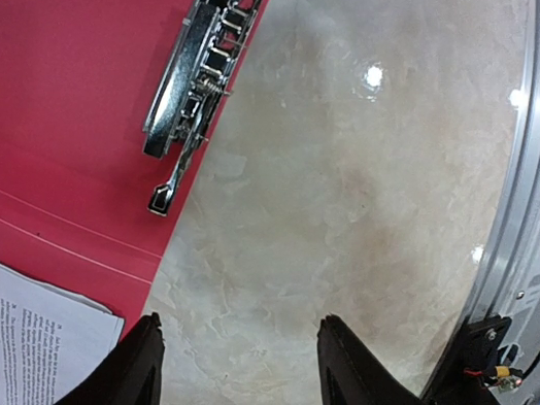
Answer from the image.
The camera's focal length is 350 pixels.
If you were aiming the camera, would you swing it left or right to put the red folder at (48,13) dead centre?
Left
Suppose two grippers wait at opposite side edges of the image. Which one, left or right, has the longer reach to the red folder at (48,13)?
Right
